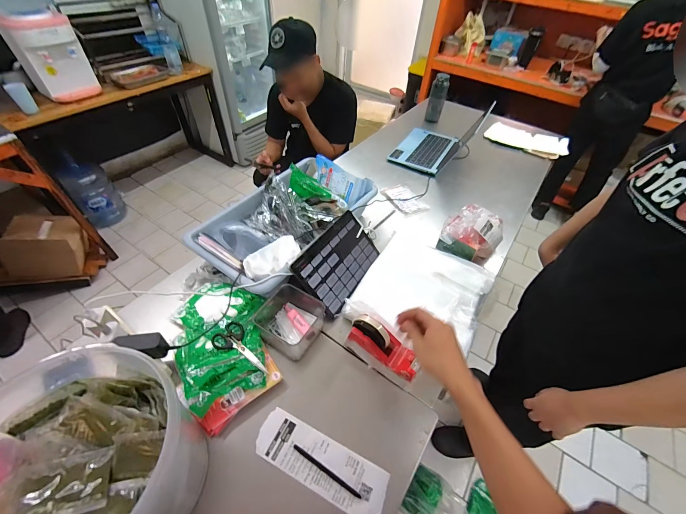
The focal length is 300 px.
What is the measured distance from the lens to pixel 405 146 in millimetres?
1296

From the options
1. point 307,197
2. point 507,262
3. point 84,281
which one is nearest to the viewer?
point 307,197

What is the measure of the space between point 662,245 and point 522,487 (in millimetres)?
532

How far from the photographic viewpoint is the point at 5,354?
62.34 inches

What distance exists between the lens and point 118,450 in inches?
16.34

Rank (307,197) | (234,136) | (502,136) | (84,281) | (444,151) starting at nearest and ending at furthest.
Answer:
(307,197), (444,151), (502,136), (84,281), (234,136)

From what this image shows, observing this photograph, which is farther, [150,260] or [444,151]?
[150,260]

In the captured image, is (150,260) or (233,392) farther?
(150,260)

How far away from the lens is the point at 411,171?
1181 millimetres

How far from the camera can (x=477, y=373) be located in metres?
1.43

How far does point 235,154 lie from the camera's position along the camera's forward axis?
8.619 ft

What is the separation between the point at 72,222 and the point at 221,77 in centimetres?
139.0

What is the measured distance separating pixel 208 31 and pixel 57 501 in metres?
2.53

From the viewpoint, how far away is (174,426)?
35.1 cm

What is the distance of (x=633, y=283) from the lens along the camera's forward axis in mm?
619

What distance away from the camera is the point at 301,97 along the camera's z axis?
129.6 centimetres

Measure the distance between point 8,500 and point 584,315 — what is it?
3.476ft

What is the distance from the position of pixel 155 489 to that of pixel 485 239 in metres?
0.84

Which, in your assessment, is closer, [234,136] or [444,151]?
[444,151]

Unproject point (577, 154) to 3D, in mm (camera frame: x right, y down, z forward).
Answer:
(1719, -755, 2186)

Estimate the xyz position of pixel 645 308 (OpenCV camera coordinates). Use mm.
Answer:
(617, 105, 608)

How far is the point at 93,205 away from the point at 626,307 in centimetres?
267.2

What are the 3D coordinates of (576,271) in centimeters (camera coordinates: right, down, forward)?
(56.2, 3.6, 71.8)
